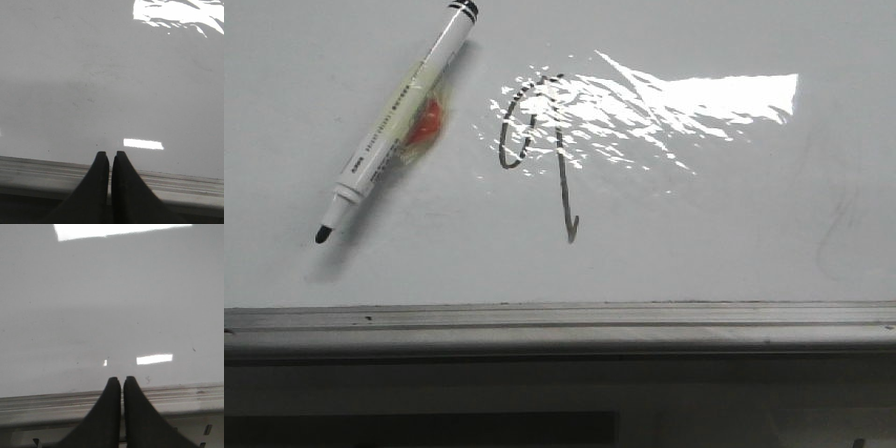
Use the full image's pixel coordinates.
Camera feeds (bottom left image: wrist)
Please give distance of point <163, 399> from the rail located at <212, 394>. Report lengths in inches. 1.4in
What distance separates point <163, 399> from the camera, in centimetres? 16.5cm
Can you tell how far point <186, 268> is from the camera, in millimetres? 169mm
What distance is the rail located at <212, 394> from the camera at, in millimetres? 165mm
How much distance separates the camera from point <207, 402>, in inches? 6.4in
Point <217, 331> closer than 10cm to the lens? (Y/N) N
